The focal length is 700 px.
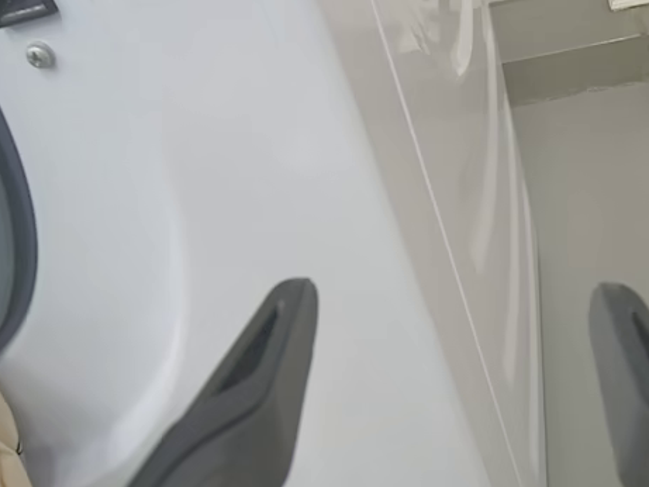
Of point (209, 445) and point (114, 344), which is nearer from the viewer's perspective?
point (209, 445)

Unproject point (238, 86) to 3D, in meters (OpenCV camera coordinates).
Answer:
(-0.024, -0.044, 0.200)

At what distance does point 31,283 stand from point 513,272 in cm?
30.1

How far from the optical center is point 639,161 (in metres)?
0.782

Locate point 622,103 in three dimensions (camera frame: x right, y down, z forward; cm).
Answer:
(40.4, -18.8, 88.6)

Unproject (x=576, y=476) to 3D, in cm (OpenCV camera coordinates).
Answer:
(19.0, 17.8, 51.6)

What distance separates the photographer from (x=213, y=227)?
240 millimetres

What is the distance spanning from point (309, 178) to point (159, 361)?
5.14 inches

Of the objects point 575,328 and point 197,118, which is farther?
point 575,328

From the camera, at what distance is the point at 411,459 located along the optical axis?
30.4 centimetres

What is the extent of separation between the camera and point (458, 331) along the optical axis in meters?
0.281

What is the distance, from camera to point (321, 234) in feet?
0.758

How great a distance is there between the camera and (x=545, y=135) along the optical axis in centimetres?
88.7

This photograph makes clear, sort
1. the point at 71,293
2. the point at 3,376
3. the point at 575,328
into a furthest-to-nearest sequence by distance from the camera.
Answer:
1. the point at 575,328
2. the point at 3,376
3. the point at 71,293

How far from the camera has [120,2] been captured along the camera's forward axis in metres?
0.190

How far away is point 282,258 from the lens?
0.793 ft

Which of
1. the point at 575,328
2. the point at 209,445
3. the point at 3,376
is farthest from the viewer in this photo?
the point at 575,328

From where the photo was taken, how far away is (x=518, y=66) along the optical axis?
35.78 inches

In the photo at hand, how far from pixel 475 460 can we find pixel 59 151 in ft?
0.674

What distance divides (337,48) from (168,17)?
0.046m

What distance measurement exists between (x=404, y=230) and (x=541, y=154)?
0.688m

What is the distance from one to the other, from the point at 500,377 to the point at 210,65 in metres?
0.239
